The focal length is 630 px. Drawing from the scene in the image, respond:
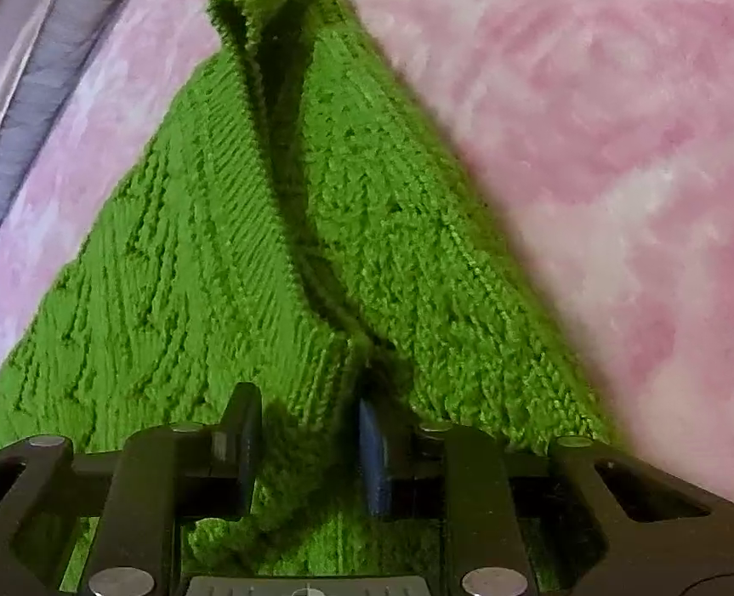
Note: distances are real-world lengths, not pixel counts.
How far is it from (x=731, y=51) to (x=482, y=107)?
74 millimetres

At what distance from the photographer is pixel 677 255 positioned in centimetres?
12.0

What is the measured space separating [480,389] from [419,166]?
6.2cm

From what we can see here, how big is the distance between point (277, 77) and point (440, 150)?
0.268ft

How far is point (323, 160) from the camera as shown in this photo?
182 mm

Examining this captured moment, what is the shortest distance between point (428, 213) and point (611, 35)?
6.9cm

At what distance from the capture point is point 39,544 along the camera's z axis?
0.067m

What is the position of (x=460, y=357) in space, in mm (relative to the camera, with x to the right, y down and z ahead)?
(19, 12, 128)

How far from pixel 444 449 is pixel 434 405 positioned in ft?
0.112

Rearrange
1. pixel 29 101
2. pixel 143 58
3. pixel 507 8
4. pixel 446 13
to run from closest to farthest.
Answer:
pixel 507 8, pixel 446 13, pixel 143 58, pixel 29 101

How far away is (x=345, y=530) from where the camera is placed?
132mm

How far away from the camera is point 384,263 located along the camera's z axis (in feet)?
0.500

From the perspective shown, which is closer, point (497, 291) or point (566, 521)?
point (566, 521)

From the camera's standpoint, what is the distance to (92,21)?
56.7cm

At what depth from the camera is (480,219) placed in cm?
14.5

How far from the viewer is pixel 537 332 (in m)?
0.123

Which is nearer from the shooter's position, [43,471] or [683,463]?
[43,471]

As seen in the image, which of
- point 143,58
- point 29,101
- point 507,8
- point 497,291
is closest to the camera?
point 497,291

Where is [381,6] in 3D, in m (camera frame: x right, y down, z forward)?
(0.007, -0.111, 0.225)

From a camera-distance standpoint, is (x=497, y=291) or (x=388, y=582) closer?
(x=388, y=582)

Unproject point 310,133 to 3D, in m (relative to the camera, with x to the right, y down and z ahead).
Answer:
(-0.017, -0.051, 0.191)

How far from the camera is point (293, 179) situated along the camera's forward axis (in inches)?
7.51

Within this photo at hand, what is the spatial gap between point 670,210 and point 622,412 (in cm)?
4.3
